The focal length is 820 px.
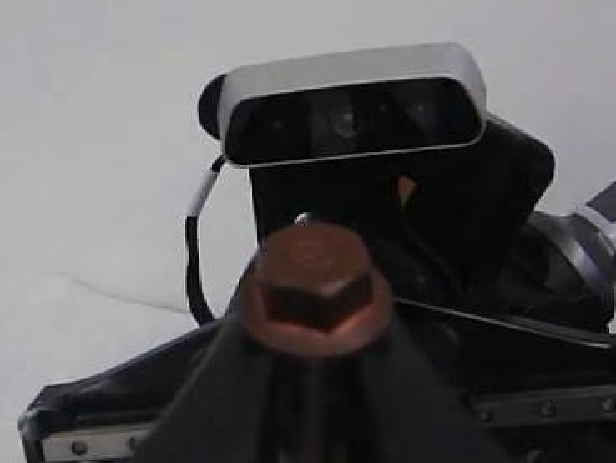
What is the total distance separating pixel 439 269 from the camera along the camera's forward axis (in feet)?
0.679

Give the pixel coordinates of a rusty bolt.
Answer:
(314, 295)

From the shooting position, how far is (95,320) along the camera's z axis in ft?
2.126

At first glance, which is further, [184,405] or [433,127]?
[433,127]

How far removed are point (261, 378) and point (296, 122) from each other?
4.15 inches

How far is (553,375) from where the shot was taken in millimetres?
195

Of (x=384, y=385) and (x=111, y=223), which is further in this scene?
(x=111, y=223)

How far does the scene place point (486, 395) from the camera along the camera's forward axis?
189 mm

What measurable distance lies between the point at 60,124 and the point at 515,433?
1.690 feet

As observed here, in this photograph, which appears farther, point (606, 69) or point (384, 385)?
point (606, 69)

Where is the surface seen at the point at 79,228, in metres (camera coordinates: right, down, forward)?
(-0.186, -0.003, 0.674)

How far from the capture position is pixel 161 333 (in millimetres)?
657

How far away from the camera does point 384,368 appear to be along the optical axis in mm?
99

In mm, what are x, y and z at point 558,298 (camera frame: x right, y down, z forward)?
(71, 19, 241)

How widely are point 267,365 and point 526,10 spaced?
20.53 inches

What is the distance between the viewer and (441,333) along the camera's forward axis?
0.609ft

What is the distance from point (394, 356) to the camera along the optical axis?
101 mm

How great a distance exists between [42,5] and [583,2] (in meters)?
0.390
